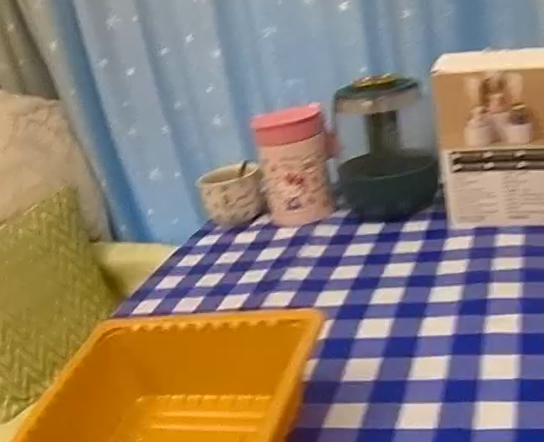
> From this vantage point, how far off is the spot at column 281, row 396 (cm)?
I'd estimate 38.7 cm.
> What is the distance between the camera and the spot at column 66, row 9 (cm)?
Looks like 140.1 cm.
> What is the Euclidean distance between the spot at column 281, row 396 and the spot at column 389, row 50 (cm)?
Just about 73.3 cm.
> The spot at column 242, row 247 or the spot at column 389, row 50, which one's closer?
Should be the spot at column 242, row 247.
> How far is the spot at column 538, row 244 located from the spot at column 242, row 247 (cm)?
About 35.4 cm apart.
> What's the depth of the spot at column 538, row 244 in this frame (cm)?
Maybe 60.7 cm.
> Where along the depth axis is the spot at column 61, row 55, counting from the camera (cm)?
I'd estimate 142.6 cm.
